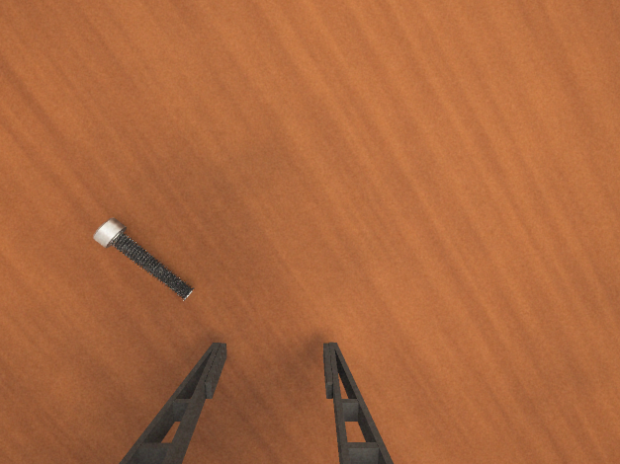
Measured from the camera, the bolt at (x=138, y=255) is 128 millimeters away.
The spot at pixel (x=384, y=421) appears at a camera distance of 153 millimeters.
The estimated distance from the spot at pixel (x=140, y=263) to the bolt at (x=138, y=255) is 3 millimeters.
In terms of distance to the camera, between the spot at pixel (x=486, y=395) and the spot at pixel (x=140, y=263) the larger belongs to the spot at pixel (x=486, y=395).
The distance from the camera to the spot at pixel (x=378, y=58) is 122 millimeters.
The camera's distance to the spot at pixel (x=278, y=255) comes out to 136 millimeters.
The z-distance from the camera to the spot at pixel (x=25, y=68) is 121 millimeters.
